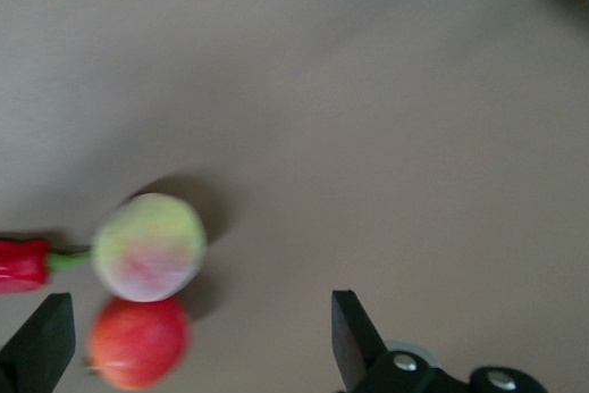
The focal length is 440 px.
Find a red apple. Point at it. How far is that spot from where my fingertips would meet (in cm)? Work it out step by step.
Where the fingertips would meet: at (203, 299), depth ≈ 16.4 cm
Red apple: at (140, 339), depth ≈ 32.4 cm
Forward = object depth - fingertip depth = 32.4 - 16.4 = 16.0 cm
Right of the fingertips ≈ -5.7 cm
Down from the fingertips ≈ 8.8 cm
Distance = √(forward² + right² + down²) = √(16.0² + (-5.7)² + 8.8²) = 19.1 cm
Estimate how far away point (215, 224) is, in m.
0.359
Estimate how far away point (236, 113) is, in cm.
32.4
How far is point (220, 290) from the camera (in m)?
0.383
